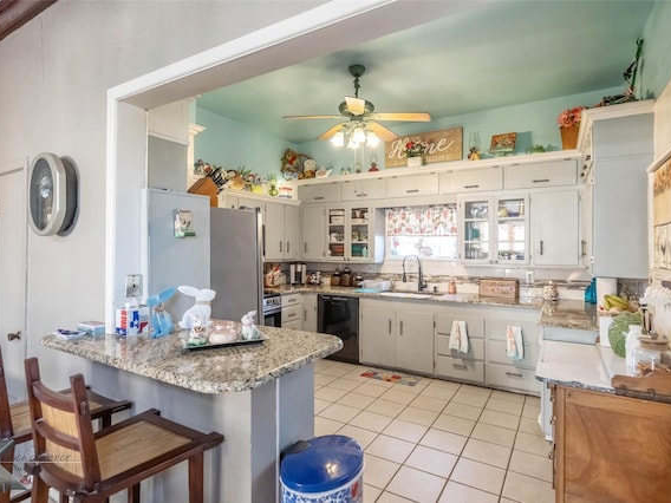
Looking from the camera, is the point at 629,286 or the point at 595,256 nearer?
the point at 595,256

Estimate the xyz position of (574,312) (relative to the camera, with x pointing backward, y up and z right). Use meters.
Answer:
(-3.19, -0.51, 2.03)

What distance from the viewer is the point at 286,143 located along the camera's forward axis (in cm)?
572

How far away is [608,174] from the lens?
2.48 m

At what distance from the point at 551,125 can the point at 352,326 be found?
10.5 ft

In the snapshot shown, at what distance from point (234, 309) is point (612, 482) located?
2.46m

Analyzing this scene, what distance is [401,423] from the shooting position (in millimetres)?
3073

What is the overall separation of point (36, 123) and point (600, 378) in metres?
3.49

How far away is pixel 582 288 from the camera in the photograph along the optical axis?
3.92 metres

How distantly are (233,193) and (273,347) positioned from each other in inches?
125

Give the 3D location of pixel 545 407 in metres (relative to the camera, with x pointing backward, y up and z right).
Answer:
(-2.79, -1.16, 1.55)

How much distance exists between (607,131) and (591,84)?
5.67ft

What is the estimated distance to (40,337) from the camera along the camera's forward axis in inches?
91.3

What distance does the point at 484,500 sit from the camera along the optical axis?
2147 millimetres

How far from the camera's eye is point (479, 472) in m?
2.41

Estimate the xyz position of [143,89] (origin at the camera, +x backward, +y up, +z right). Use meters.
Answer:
(-1.78, 0.77, -0.91)

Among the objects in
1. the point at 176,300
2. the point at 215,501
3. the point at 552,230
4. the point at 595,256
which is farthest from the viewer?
the point at 552,230

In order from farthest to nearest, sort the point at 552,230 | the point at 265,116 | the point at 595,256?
the point at 265,116, the point at 552,230, the point at 595,256

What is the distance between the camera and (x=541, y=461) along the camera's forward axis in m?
2.53

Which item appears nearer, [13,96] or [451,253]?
[13,96]

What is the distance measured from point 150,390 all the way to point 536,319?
3336 millimetres

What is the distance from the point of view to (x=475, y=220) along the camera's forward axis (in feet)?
14.0

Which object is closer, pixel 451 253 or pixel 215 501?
pixel 215 501
